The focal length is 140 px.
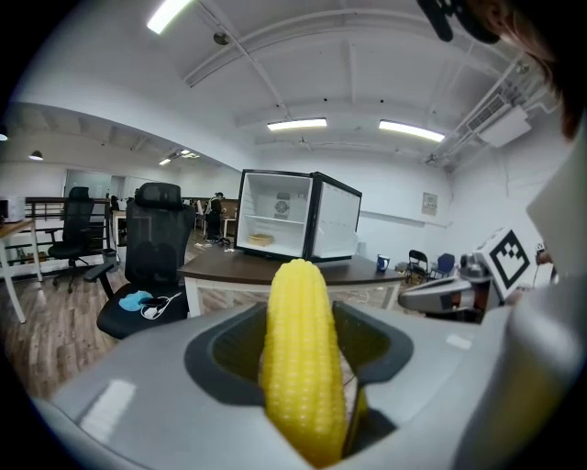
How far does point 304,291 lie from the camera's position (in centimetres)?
10.7

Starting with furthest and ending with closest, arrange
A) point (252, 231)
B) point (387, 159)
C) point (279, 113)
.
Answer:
point (387, 159) → point (279, 113) → point (252, 231)

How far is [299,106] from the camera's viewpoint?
90.60 inches

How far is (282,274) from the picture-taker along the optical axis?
121 millimetres

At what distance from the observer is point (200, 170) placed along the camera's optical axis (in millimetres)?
4243

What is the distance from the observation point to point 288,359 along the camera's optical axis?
8.0 centimetres

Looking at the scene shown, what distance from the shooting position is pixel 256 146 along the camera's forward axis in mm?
4076

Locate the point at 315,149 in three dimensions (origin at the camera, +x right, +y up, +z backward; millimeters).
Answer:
(567, 2521, -3702)

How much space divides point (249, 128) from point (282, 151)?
1.230 meters

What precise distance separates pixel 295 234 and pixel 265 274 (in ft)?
1.393

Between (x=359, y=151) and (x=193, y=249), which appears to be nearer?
(x=193, y=249)

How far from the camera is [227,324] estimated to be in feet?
0.224

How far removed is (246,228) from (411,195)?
13.492ft

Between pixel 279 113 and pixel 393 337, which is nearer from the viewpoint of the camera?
pixel 393 337

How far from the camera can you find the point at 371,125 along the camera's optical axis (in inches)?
95.83

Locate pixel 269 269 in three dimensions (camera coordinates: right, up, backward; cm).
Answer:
(-12.8, -17.0, -64.6)

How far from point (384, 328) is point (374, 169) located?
4.201 m
